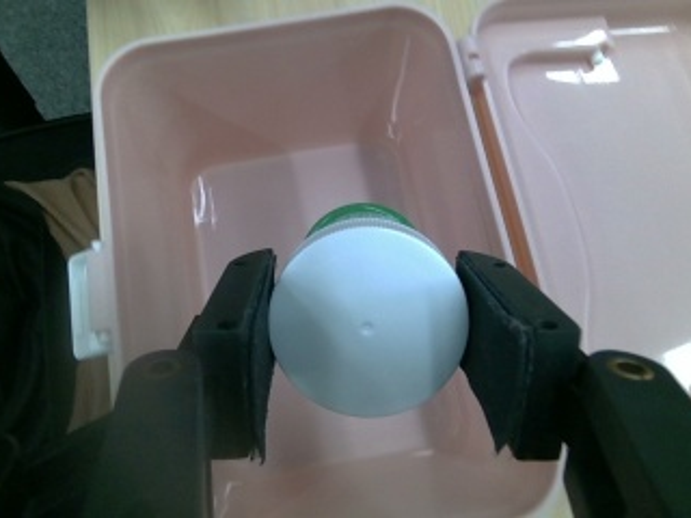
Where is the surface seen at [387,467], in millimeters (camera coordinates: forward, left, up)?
(274, -24, -122)

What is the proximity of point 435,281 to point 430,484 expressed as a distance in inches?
6.96

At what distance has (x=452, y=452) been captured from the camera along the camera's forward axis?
11.04 inches

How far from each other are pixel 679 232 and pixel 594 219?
5.5 cm

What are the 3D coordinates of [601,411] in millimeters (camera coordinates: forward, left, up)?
(65, -35, -21)

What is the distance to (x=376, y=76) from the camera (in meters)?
0.256

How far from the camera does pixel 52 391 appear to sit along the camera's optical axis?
34.2cm

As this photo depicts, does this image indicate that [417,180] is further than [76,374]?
No

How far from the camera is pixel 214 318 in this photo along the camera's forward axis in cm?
7.7

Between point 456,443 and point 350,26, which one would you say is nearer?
point 350,26

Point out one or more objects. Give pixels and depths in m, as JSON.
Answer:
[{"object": "small bottle", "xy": [366, 320], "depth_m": 0.090}]

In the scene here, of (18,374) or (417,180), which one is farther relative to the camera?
(18,374)

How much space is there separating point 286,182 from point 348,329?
24.3 centimetres

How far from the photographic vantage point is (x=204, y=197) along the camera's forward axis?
0.317m

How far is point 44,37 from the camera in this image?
108.8 centimetres

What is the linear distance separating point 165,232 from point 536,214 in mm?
225

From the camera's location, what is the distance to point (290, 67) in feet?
0.768

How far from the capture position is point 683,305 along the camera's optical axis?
302 mm
